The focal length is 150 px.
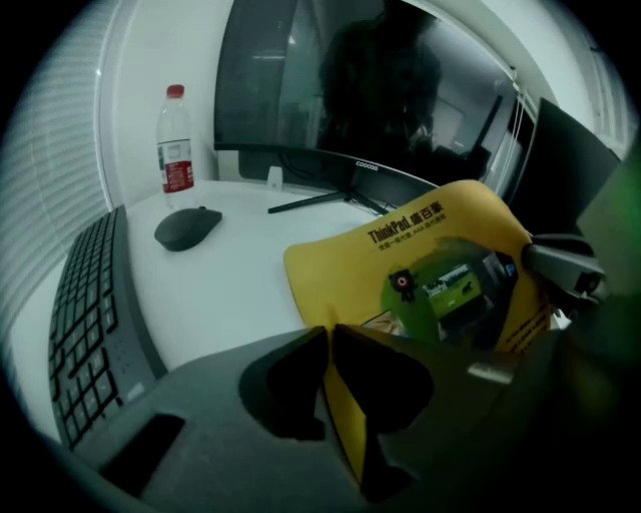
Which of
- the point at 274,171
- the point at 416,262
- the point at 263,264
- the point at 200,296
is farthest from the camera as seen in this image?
the point at 274,171

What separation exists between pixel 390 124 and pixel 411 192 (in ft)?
0.77

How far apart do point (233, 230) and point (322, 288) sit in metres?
0.16

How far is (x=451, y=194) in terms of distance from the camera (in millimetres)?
141

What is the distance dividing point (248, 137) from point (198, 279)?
0.848ft

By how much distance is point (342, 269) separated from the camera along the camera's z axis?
0.453 ft

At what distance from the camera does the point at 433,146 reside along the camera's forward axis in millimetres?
218

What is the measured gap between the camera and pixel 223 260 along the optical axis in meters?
0.15

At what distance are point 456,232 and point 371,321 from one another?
135 millimetres

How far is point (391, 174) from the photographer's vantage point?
0.868 ft

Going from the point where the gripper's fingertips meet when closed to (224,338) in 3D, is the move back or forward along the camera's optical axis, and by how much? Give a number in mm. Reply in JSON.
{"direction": "back", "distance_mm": 19}

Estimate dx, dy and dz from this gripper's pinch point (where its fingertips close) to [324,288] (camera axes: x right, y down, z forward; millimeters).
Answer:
(-8, -24, 20)

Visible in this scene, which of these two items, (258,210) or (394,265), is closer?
(394,265)

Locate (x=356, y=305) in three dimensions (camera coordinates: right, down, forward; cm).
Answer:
(2.8, 4.4, 12.8)

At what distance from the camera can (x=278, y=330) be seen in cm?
10.6

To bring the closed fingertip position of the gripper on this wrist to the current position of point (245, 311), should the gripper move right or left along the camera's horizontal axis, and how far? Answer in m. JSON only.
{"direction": "left", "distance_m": 0.072}

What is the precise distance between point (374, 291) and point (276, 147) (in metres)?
0.28

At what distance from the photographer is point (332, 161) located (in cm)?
25.6

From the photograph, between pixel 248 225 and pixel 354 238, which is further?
pixel 248 225

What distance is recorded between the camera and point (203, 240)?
0.549 feet

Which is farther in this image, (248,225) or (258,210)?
(258,210)

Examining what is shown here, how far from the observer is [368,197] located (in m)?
0.41

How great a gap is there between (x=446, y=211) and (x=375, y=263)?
0.11 meters

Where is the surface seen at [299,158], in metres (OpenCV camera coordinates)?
(-0.059, -0.234, 0.329)

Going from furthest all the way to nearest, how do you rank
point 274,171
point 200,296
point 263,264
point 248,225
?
point 274,171 > point 248,225 > point 263,264 > point 200,296

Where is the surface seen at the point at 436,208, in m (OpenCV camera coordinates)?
(0.124, -0.051, 0.141)

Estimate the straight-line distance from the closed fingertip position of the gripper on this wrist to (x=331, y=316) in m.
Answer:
0.01
